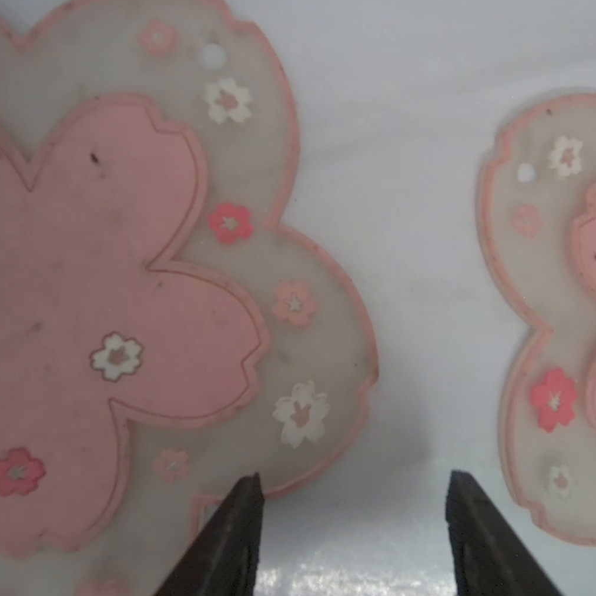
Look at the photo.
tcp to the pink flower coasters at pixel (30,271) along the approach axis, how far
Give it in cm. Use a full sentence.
The gripper's remaining advance to be level with the pink flower coasters at pixel (30,271) is 1.8 cm.
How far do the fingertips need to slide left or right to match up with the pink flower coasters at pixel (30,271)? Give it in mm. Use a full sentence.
Seen from the wrist camera, the pink flower coasters at pixel (30,271) is offset from the fingertips by 74 mm to the left.
